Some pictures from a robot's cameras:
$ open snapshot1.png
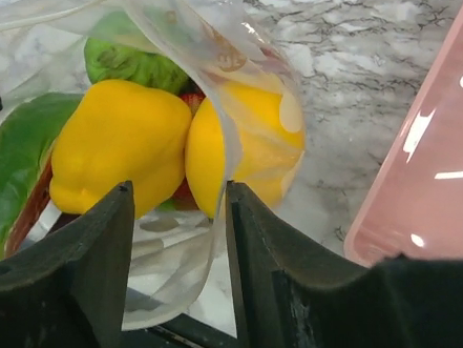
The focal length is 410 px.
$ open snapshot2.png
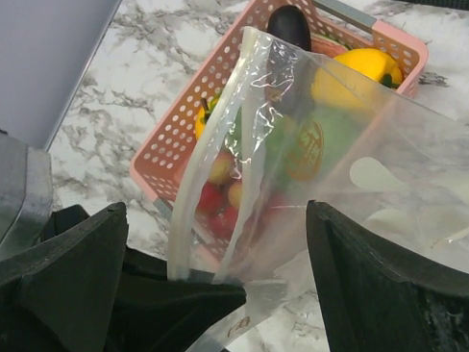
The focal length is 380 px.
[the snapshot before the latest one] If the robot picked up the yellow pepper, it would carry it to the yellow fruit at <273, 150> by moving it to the right in the frame.
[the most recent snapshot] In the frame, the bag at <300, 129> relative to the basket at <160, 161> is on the right.
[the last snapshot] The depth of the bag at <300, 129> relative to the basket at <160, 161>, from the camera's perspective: closer.
